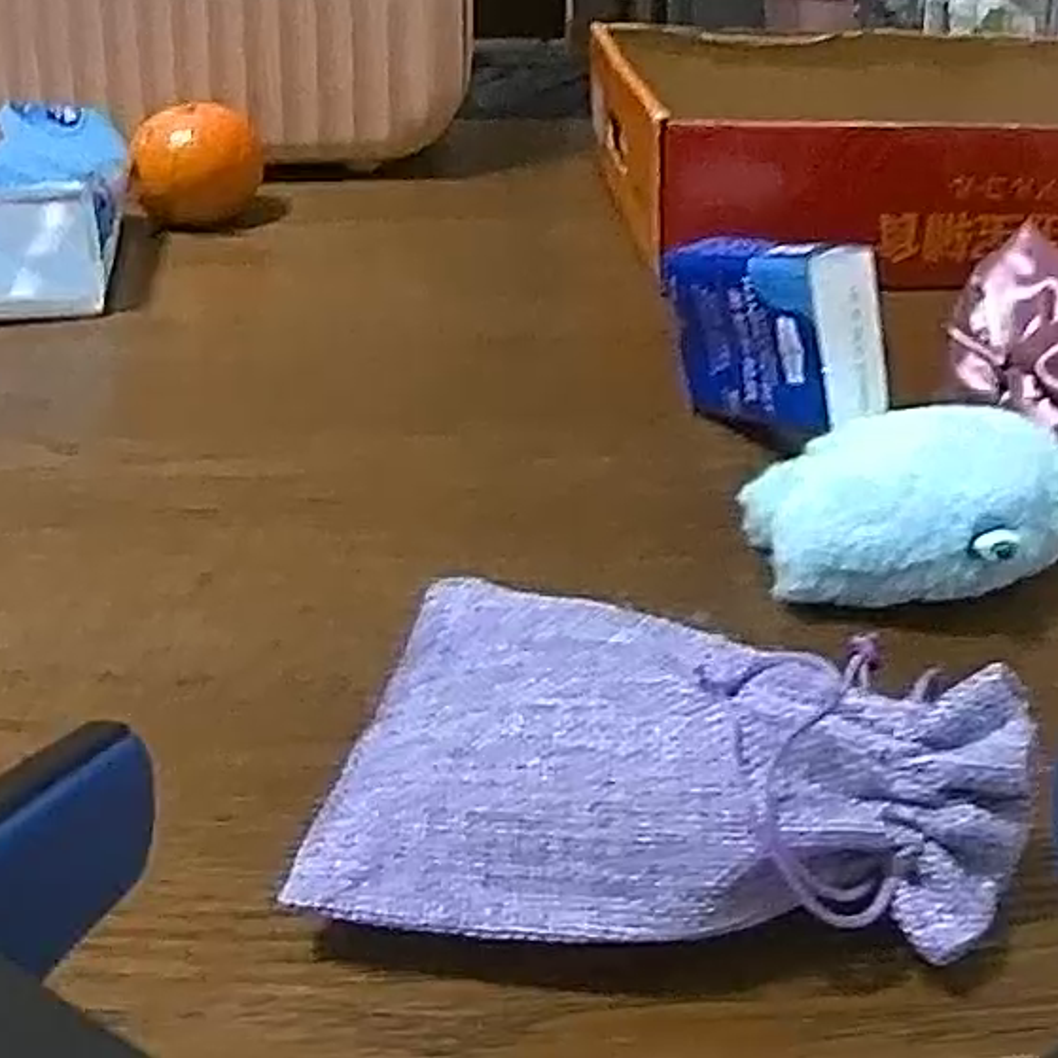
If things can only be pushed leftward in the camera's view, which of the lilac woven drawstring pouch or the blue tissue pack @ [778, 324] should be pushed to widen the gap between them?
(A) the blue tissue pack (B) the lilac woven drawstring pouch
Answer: B
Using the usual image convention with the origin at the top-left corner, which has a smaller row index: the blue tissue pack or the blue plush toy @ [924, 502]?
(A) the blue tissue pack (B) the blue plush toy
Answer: A
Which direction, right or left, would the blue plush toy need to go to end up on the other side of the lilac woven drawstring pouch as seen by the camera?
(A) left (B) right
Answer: A
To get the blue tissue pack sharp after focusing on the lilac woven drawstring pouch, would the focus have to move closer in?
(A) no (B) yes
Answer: A
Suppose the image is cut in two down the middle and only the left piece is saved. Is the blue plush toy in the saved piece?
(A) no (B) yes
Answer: A
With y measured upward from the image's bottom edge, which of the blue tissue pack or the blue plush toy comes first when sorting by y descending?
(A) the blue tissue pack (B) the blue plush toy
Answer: A
